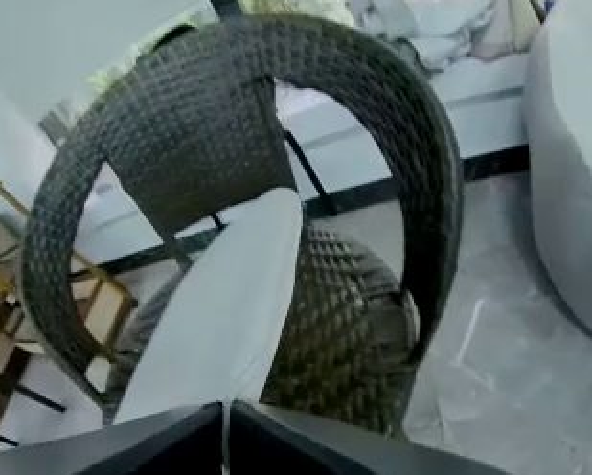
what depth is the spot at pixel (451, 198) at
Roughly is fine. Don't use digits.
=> twenty-one centimetres
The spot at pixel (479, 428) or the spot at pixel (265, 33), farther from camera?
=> the spot at pixel (479, 428)
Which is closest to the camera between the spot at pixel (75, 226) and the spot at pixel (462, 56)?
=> the spot at pixel (75, 226)
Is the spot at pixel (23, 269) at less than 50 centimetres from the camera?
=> yes
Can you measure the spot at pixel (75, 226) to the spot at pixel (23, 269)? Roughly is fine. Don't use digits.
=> eleven centimetres
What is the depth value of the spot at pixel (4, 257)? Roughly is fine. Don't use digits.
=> eighty-two centimetres
